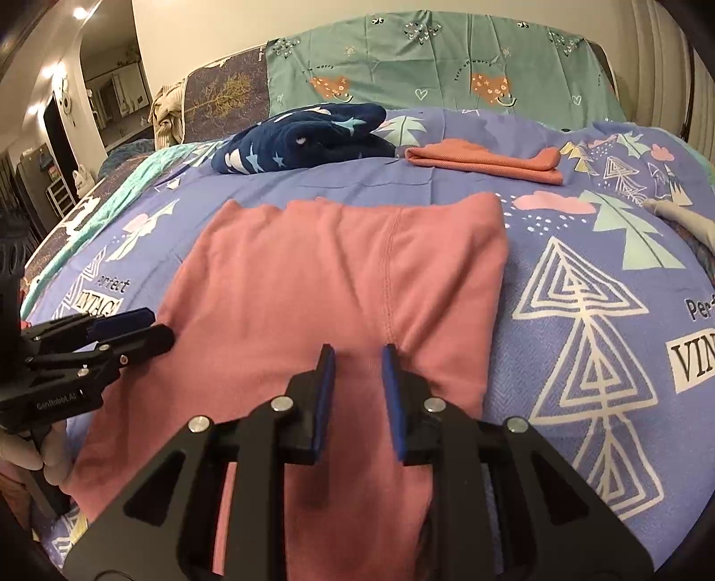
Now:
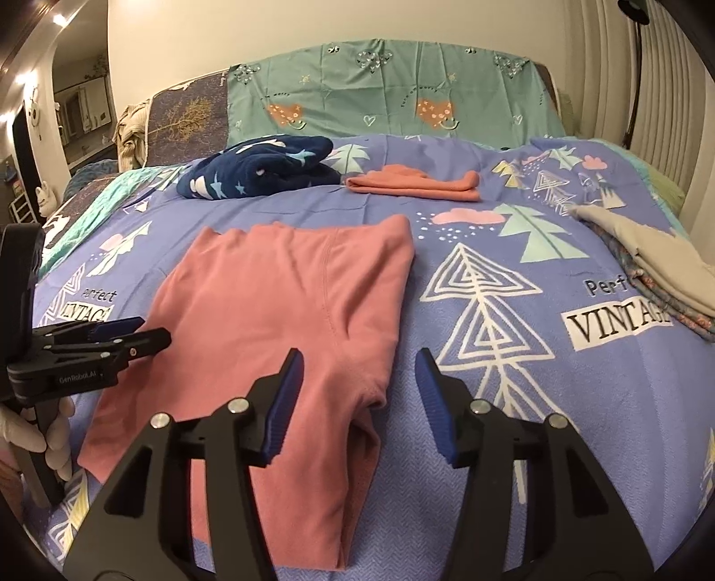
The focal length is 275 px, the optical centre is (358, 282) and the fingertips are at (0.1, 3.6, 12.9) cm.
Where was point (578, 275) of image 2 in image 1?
[680, 292]
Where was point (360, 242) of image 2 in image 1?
[434, 228]
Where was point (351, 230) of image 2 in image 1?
[419, 210]
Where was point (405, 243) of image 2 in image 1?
[495, 234]
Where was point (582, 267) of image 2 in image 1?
[682, 280]
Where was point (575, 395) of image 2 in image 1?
[669, 452]
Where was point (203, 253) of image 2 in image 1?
[224, 233]
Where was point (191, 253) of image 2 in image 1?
[209, 233]
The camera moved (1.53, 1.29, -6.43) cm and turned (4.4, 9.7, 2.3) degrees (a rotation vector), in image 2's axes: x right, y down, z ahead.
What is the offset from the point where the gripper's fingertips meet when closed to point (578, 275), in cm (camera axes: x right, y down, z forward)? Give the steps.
Match in image 1: (680, 292)
Lens distortion: large, but it has little effect on this depth
Without the rotation = (680, 292) rotated by (-4.4, -9.7, -2.3) degrees = (589, 300)
Shift in y = 300 - 275 = 25 px
Pixels from centre = 300 - 282 = 18 px
Depth = (focal length * move down - pixels from centre * move ahead) / shift = (275 * 1.29 - 18 * (-6.43)) / 25 = (354.75 - (-115.74)) / 25 = 470.49 / 25 = 18.8 cm
Right of the camera: about 19.9 cm
Down from the camera: about -0.5 cm
Offset = (right, down, depth) - fingertips = (19.9, -0.5, 18.8) - (0.1, 3.6, 12.9) = (19.8, -4.1, 5.9) cm
Between the fingers? no
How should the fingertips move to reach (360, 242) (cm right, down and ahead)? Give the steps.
Match in image 1: (434, 228)
Lens distortion: small
Without the rotation = (434, 228) rotated by (-4.4, -9.7, -2.3) degrees = (383, 249)
Shift in x = 383 - 360 = 23 px
Pixels from centre = 383 - 358 = 25 px
Depth = (focal length * move right - pixels from centre * move ahead) / shift = (275 * 1.53 - 25 * (-6.43)) / 23 = (420.75 - (-160.75)) / 23 = 581.5 / 23 = 25.3 cm
Right of the camera = (x - centre x) * depth / focal length = (360 - 358) * 25.3 / 275 = 0.2 cm
Down from the camera = (y - centre y) * depth / focal length = (242 - 282) * 25.3 / 275 = -3.7 cm
Offset = (right, down, depth) - fingertips = (0.2, -3.7, 25.3) - (0.1, 3.6, 12.9) = (0.1, -7.3, 12.4) cm
Between the fingers? no
